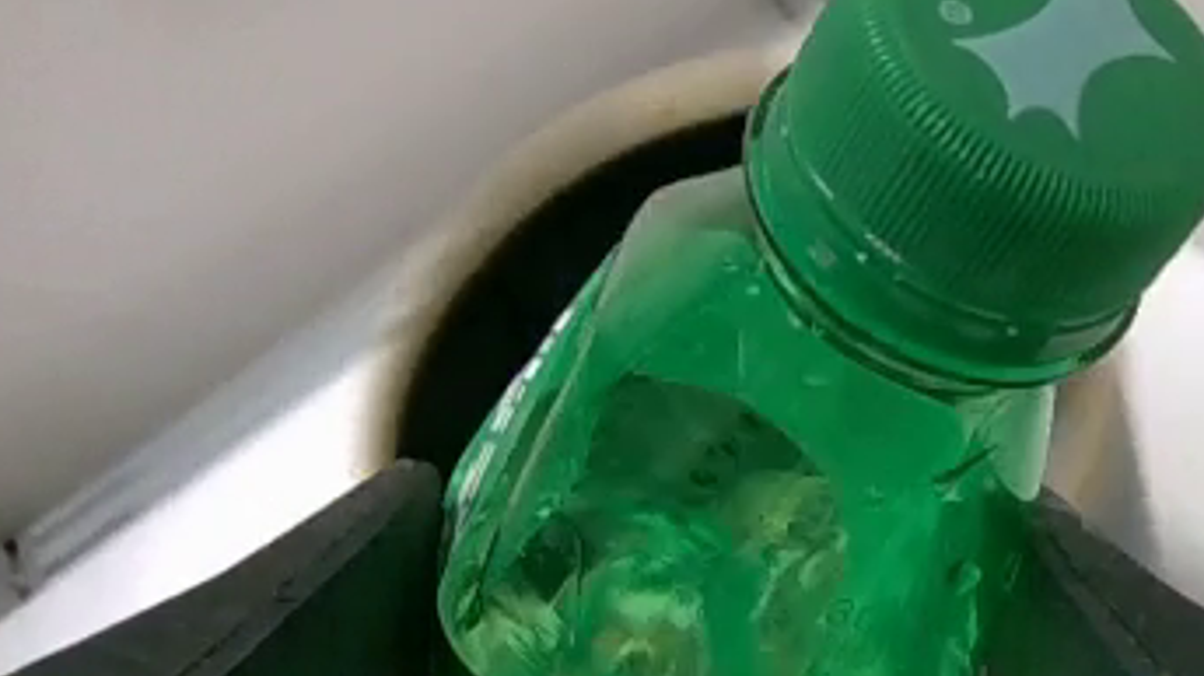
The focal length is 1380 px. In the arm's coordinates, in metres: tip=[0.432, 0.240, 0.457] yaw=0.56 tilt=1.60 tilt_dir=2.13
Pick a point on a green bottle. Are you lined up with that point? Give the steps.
Green bottle: at (733, 541)
Spot straight below the gripper: (708, 495)
Error right in the picture: about 0.010 m
Error up in the picture: about -0.023 m
Picture right, in the arm's axes = (cos(yaw), sin(yaw)) = (cos(0.56), sin(0.56)) = (0.847, 0.531)
Picture up, in the arm's axes = (-sin(yaw), cos(yaw)) = (-0.531, 0.847)
Move = error right * picture right + error up * picture up = 0.010 * (0.847, 0.531) + (-0.023) * (-0.531, 0.847) = (0.021, -0.014) m
Target = tip + move = (0.432, 0.240) + (0.021, -0.014) = (0.453, 0.226) m
Distance to move = sqrt(0.021^2 + (-0.014)^2) = 0.025 m
Lined up (within 0.02 m)? 0.025 >= 0.02, so no
